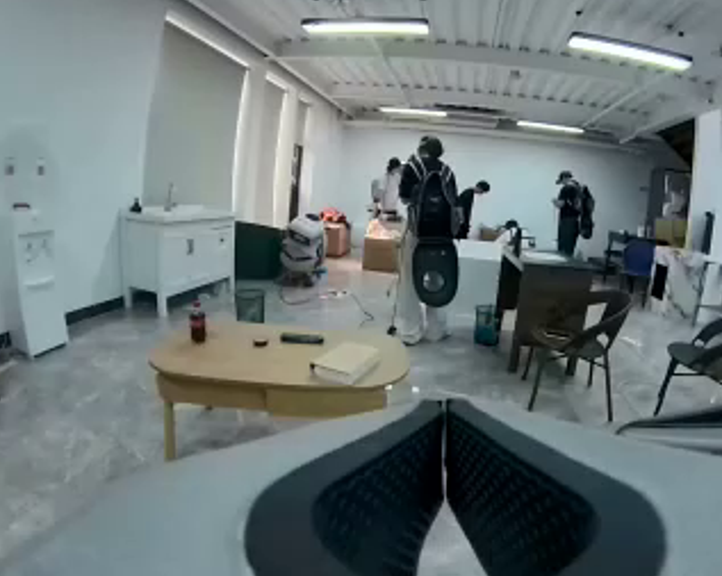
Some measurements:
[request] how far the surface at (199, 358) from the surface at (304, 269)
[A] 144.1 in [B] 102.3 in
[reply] B
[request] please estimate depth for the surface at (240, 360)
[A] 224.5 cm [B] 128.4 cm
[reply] B
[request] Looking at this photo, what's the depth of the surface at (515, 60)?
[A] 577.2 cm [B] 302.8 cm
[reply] B
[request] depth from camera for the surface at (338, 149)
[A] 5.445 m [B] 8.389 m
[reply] A
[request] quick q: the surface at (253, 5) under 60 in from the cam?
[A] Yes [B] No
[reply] B
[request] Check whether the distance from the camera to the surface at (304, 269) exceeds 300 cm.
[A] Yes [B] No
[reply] A
